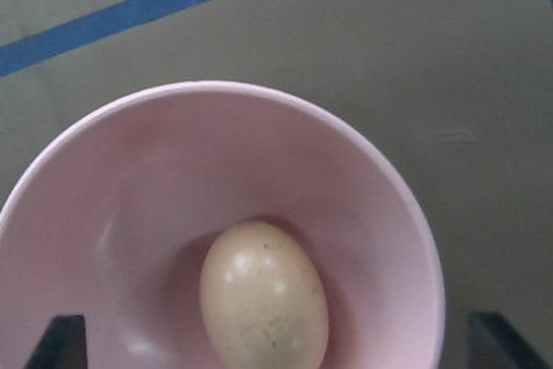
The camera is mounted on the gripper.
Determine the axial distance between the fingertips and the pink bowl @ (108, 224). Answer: It's 67 millimeters.
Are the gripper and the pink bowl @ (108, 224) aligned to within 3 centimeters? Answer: no
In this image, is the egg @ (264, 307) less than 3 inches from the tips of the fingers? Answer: yes
